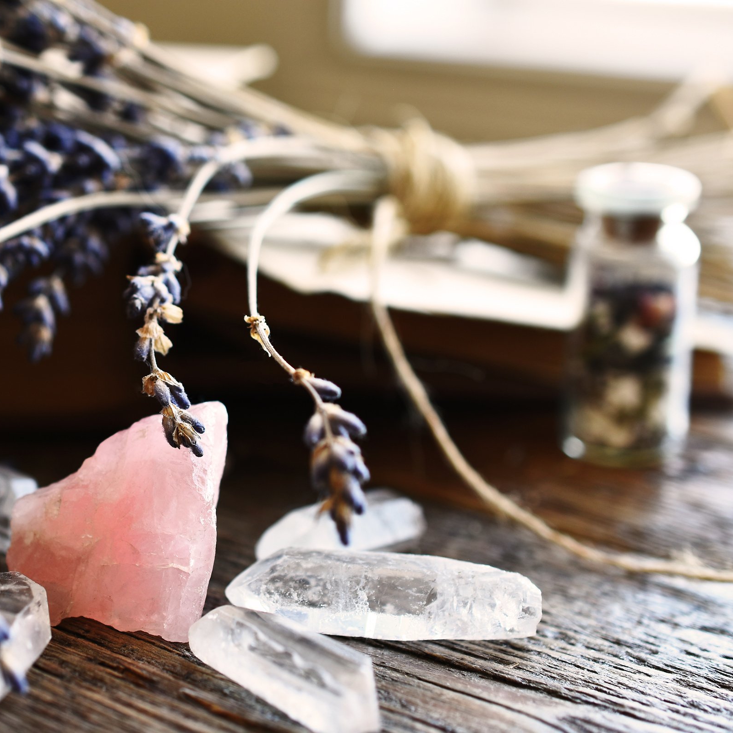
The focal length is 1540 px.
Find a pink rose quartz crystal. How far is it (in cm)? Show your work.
Location: (127, 530)
Opposite edges: (50, 609), (226, 415)
Size in pixels = sqrt((226 - 50)^2 + (609 - 415)^2) = 262 px
True size ≈ 4.3 cm
Distance = focal length * true size / size in pixels = 1540 * 4.3 / 262 = 25.3 cm
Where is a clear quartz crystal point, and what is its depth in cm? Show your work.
Location: (389, 596)
Opposite edges: (232, 582), (540, 607)
Size in pixels = sqrt((540 - 232)^2 + (607 - 582)^2) = 309 px
True size ≈ 5.1 cm
Distance = focal length * true size / size in pixels = 1540 * 5.1 / 309 = 25.4 cm
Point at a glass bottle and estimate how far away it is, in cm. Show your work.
Location: (633, 314)
Opposite edges: (622, 464), (642, 163)
Size in pixels = sqrt((642 - 622)^2 + (464 - 163)^2) = 302 px
True size ≈ 6.5 cm
Distance = focal length * true size / size in pixels = 1540 * 6.5 / 302 = 33.1 cm
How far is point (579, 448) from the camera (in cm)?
34.5
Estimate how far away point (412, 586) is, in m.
0.254
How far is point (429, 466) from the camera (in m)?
0.336
